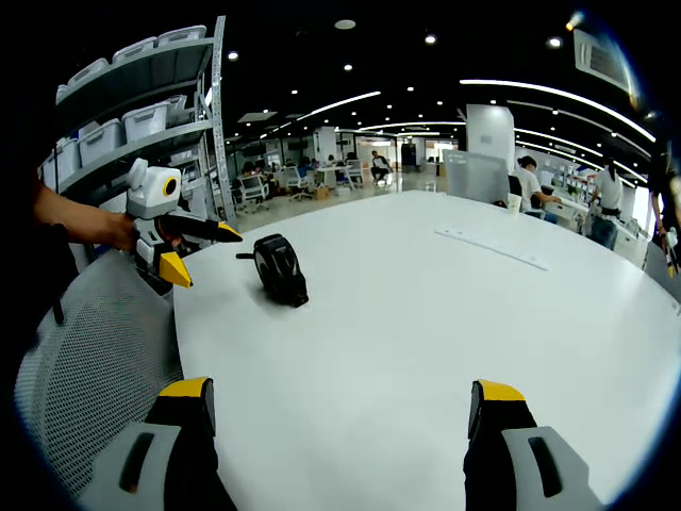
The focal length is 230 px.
Depth comparison between point (306,276) and point (239,265): which is farther? point (239,265)
What distance separates point (465,280) from the camera? A rough figure will do. Don't use digits. three hundred twenty-three millimetres
I need the actual distance from point (306,276) to point (161,212), not the on-screen one. A rough figure will do. Don't use digits. two hundred forty-seven millimetres
Which is at less depth: point (255,114) or point (430,168)? point (255,114)
How far is point (255,182) from me, looking through this camera? A rough figure will do. Don't use digits. four thousand two hundred ten millimetres
If I'm looking through this camera, how far away is point (161,212)? A rough figure will do. Don't use digits. two hundred eighteen millimetres
Estimate the real-world distance between point (239,265) and point (255,182). A rough figure will do. Don't use digits. four thousand five hundred sixteen millimetres
